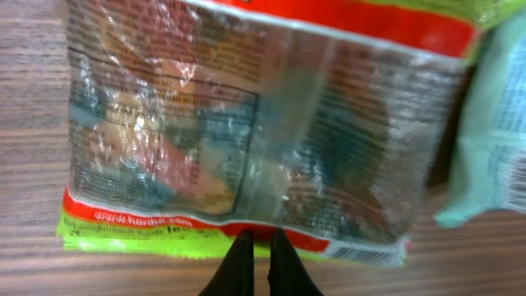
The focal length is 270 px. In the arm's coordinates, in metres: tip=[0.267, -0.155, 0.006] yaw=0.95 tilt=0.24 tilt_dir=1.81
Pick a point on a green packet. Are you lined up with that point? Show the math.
Green packet: at (488, 173)
Going straight down, the gripper lands at: (258, 233)
Offset right in the image ≈ 0.086 m
Offset up in the image ≈ 0.022 m
Image right, in the arm's axes = (cos(yaw), sin(yaw)) = (cos(0.95), sin(0.95)) = (0.582, 0.813)
Image up, in the arm's axes = (-sin(yaw), cos(yaw)) = (-0.813, 0.582)
Move = offset right × image right + offset up × image up = 0.086 × (0.582, 0.813) + 0.022 × (-0.813, 0.582) = (0.032, 0.083) m
Target = tip + move = (0.267, -0.155) + (0.032, 0.083) = (0.299, -0.072) m
Length of the move = √(0.032² + 0.083²) = 0.089 m
Lined up (within 0.02 m)? 0.089 ≥ 0.02, so no
